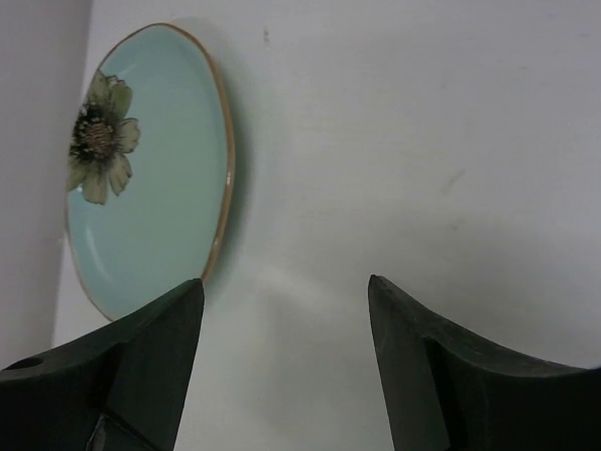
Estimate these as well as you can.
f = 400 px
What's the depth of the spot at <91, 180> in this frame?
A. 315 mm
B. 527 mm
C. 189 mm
A. 315 mm
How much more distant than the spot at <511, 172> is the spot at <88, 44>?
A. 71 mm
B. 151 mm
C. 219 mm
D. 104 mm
C. 219 mm
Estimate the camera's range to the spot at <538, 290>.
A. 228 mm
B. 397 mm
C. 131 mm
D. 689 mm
C. 131 mm
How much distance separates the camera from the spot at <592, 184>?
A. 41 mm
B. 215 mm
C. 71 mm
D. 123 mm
D. 123 mm
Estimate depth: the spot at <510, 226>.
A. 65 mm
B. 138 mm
B. 138 mm
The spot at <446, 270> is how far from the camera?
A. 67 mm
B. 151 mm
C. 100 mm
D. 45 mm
B. 151 mm
